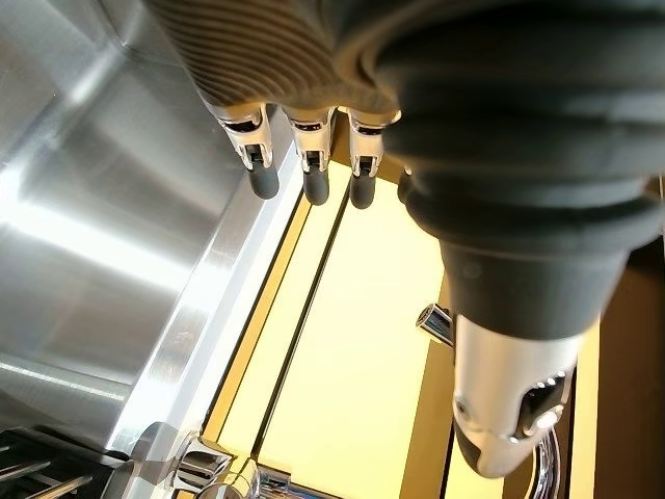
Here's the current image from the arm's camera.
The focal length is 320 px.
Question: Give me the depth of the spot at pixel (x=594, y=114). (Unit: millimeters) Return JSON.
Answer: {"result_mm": 46}

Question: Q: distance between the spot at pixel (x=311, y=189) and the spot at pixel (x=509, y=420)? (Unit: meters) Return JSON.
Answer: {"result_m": 0.154}

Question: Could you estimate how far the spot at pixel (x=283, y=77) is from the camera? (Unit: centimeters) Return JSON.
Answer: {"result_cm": 8.4}

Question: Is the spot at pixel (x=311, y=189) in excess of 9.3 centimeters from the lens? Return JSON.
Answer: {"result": true}

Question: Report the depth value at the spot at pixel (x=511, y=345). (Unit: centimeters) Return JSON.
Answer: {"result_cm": 7.0}

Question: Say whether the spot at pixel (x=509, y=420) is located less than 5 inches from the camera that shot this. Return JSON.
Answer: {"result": true}

